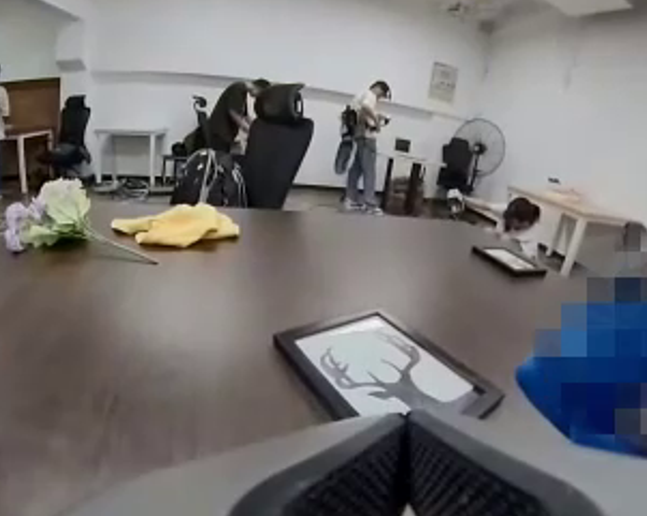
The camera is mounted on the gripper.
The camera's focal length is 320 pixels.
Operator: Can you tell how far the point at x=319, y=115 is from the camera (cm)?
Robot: 423.8
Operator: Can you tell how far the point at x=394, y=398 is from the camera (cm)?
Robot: 27.5
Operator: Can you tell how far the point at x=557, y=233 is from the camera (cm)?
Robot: 296.3
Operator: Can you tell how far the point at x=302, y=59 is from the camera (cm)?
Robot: 391.5
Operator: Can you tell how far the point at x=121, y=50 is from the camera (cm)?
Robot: 353.1
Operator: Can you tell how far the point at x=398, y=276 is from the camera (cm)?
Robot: 54.7
